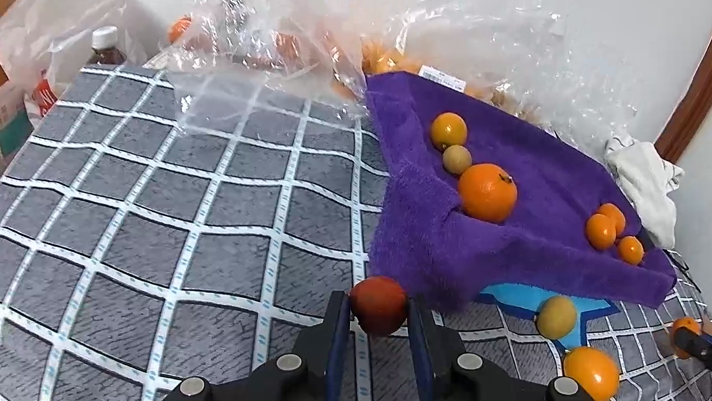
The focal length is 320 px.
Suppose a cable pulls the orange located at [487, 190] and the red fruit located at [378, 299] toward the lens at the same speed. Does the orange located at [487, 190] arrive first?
no
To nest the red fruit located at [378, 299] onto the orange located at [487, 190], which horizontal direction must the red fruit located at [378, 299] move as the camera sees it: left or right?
right
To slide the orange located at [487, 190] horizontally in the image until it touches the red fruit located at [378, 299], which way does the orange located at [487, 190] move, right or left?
left
